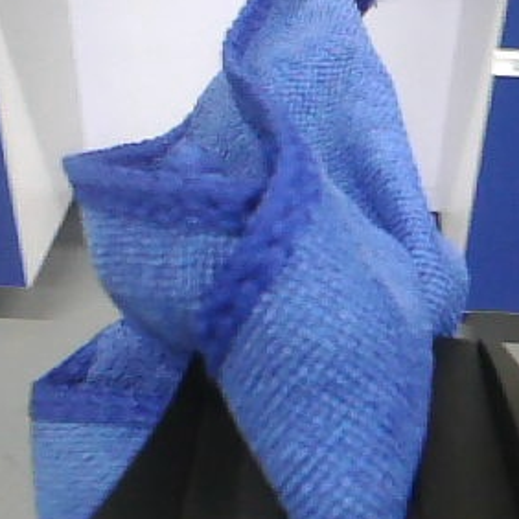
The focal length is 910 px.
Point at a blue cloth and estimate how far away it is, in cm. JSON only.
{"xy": [293, 264], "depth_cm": 9.5}
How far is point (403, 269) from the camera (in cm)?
11.0
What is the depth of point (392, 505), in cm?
8.7
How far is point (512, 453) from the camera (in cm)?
9.0
